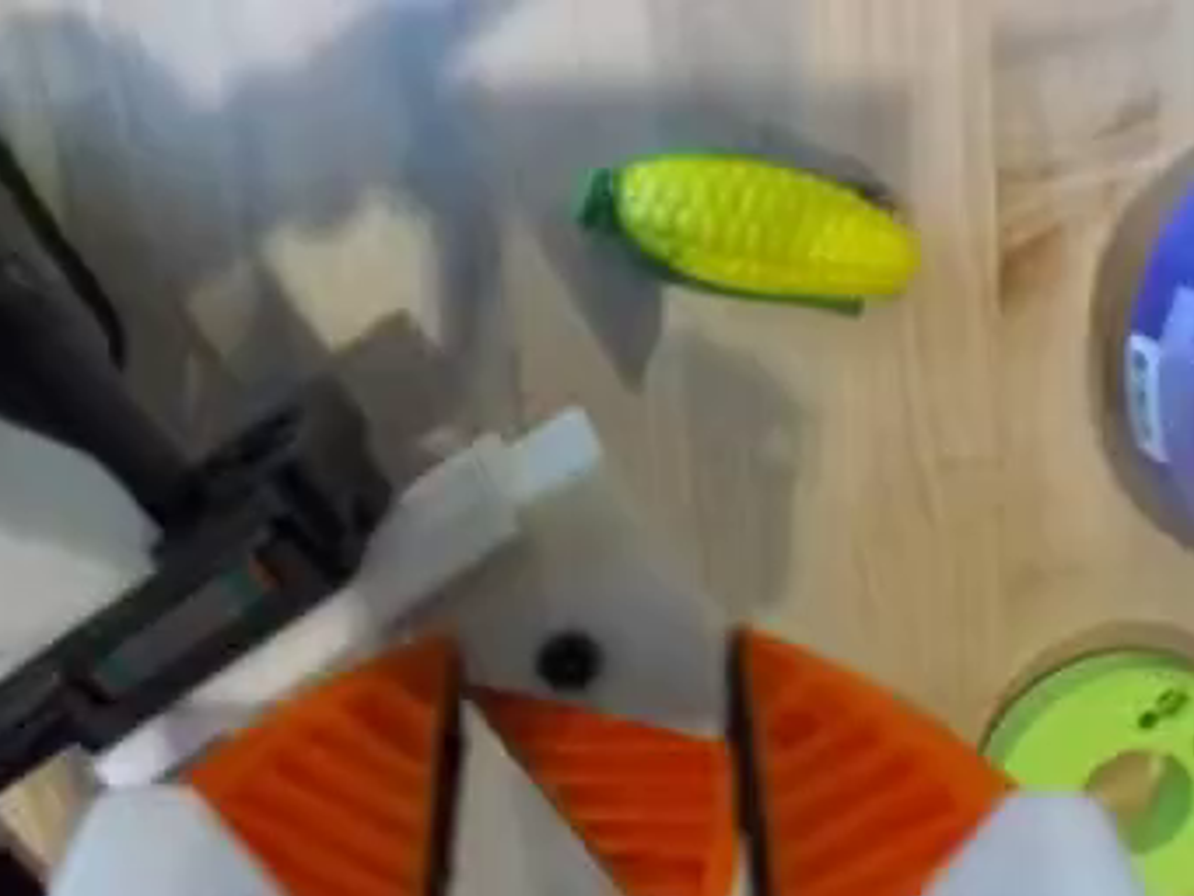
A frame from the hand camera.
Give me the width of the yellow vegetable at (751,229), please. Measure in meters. Around 0.034 meters, I'd say.
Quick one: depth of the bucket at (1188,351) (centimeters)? About 30.2 centimeters from the camera.
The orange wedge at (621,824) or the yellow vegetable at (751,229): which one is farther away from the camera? It would be the yellow vegetable.
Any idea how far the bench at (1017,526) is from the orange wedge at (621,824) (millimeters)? Estimated: 221 millimeters.
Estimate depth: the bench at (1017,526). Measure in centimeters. 38.6 centimeters, roughly.
